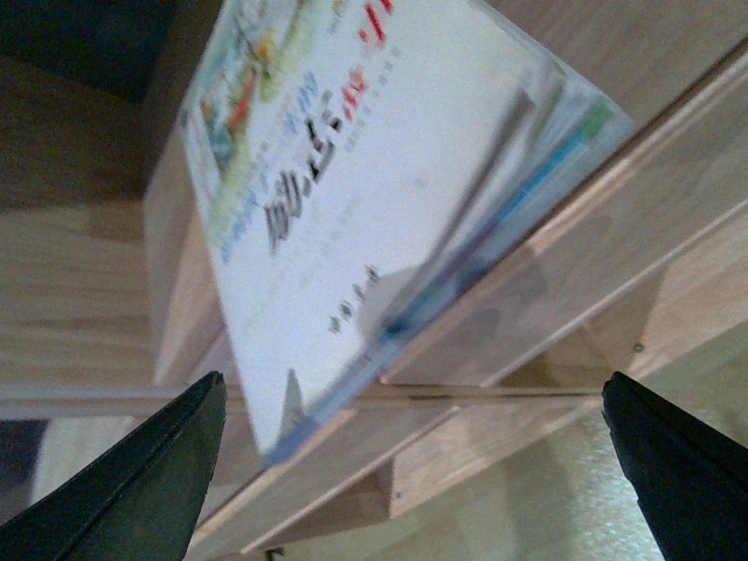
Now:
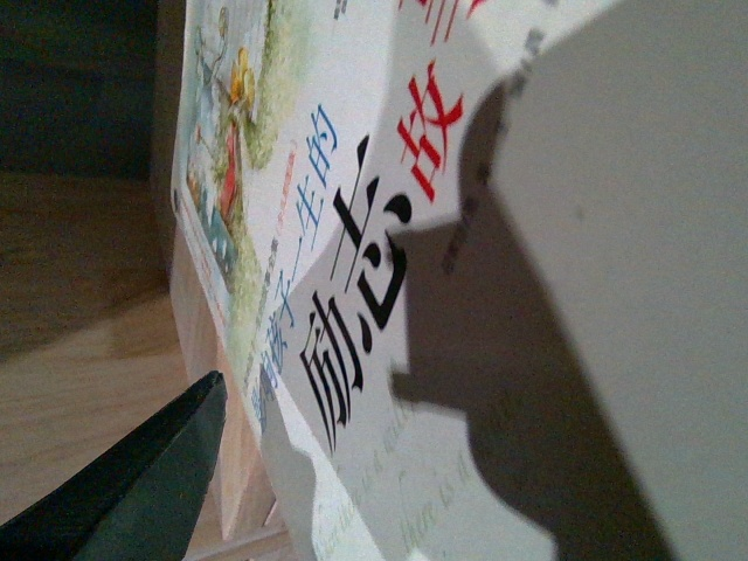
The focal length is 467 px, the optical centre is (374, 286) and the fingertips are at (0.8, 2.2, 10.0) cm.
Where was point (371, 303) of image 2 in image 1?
[314, 170]
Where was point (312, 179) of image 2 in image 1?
[298, 109]
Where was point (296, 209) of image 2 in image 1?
[284, 125]
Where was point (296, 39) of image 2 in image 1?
[306, 35]
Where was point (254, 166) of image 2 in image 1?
[262, 99]
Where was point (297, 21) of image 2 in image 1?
[309, 26]
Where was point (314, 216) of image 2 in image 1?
[295, 129]
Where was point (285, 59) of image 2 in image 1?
[298, 44]
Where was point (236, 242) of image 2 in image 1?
[236, 145]
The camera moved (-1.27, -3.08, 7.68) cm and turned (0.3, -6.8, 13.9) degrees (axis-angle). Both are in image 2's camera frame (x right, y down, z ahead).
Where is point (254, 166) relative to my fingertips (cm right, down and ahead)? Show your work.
In image 1: (262, 99)
Lens distortion: small, but the parallax is too slight for a reliable depth
Depth ≈ 12.1 cm
Right of the camera = (x - centre x) × depth / focal length = (254 - 374) × 12.1 / 467 = -3.1 cm
Down from the camera = (y - centre y) × depth / focal length = (166 - 286) × 12.1 / 467 = -3.1 cm
From the fingertips = (right, down, depth) - fingertips = (-3.1, -3.1, 12.1) - (0.8, 2.2, 10.0) = (-3.9, -5.3, 2.1) cm
Would the fingertips close on that exact spot? no
